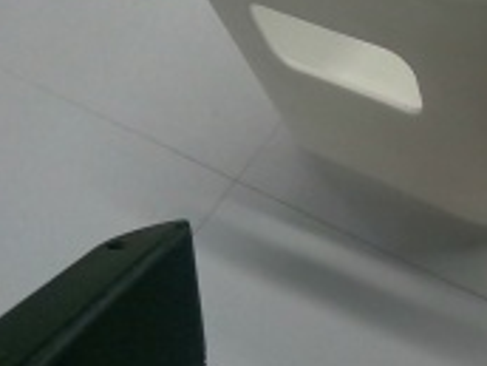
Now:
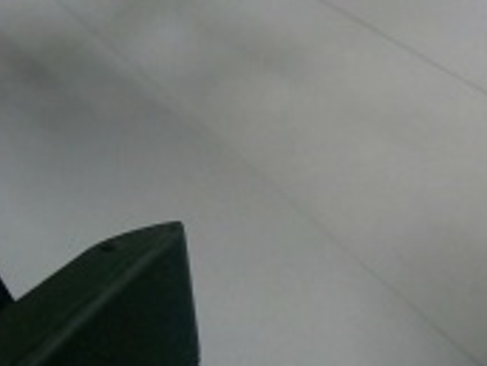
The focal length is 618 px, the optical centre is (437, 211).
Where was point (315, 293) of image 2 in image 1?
[40, 149]
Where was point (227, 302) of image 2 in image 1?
out of view
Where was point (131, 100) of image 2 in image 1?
out of view
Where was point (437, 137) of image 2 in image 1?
out of view
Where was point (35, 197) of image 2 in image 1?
out of view
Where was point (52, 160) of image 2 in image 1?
out of view
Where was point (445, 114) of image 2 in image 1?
out of view
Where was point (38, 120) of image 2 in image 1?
out of view
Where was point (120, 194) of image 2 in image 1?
out of view
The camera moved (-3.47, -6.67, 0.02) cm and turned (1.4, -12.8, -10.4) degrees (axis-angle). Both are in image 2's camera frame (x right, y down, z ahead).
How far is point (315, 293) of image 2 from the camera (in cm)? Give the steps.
Match in image 1: (40, 149)
Lens distortion: small
Corrected for the turn = (40, 149) rotated by (-1.4, 12.8, 10.4) degrees = (227, 118)
Parallax in y = 118 - 293 = -175 px
Pixels from centre = 118 - 211 = -93 px
Depth = (focal length × move down - pixels from centre × move ahead) / parallax = (618 × (-6.67) - (-93) × 0.02) / (-175) = (-4122.06 - (-1.86)) / (-175) = -4120.2 / (-175) = 23.5 cm
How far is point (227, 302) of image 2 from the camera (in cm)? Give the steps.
Match in image 1: out of view, so can't triangulate
Estimated depth ≈ 24.1 cm
